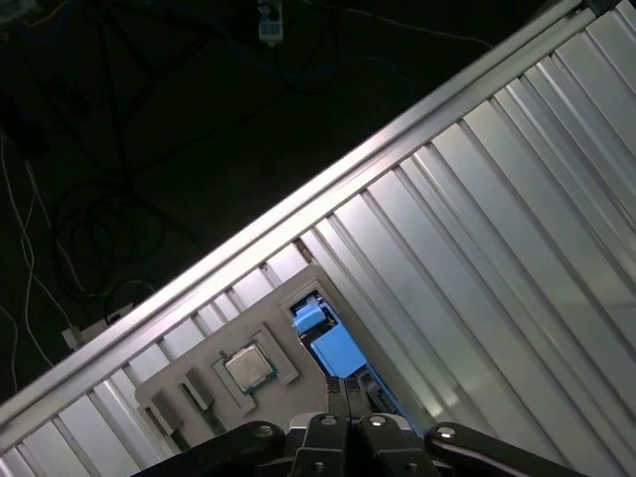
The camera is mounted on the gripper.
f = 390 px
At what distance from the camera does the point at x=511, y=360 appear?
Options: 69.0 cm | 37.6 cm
37.6 cm
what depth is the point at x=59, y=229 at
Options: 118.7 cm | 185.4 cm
118.7 cm
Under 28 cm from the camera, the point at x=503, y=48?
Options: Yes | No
No
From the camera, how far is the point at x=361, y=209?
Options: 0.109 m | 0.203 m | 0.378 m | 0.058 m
0.378 m
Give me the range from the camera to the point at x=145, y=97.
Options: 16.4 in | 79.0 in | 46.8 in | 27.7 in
46.8 in
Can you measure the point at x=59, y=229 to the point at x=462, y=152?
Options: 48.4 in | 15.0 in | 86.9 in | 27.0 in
48.4 in
